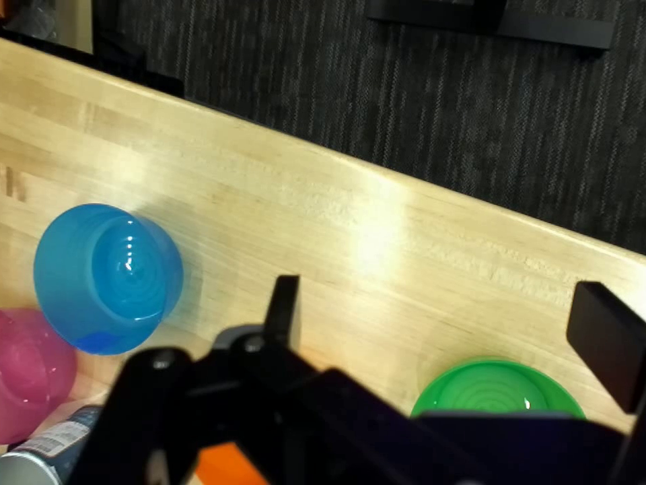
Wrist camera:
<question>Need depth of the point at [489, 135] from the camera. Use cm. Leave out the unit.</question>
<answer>110.8</answer>
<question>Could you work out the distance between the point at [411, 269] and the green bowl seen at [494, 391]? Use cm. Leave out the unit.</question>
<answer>11.1</answer>
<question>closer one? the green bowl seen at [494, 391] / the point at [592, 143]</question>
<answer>green bowl seen at [494, 391]</answer>
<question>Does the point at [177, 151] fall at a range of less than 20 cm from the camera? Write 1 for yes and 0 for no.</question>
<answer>0</answer>
